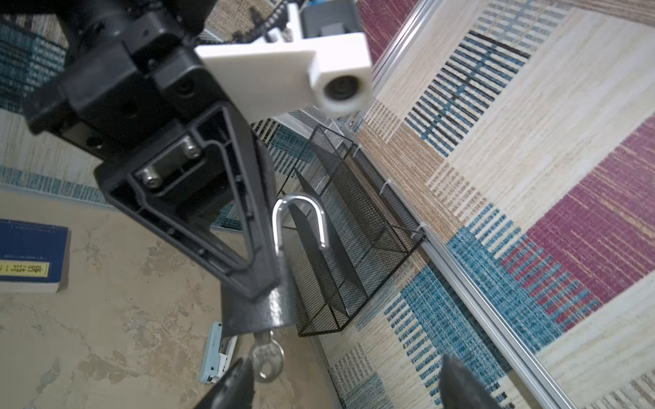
Input: Which one is deeper in the image, the dark grey padlock @ <260, 308> or pixel <360, 125>?
Output: Pixel <360, 125>
Input: Quick one: depth of pixel <506, 56>?
Output: 518 mm
Input: Which one is more in the foreground, pixel <274, 80> or the small silver key @ <268, 354>?
Output: The small silver key @ <268, 354>
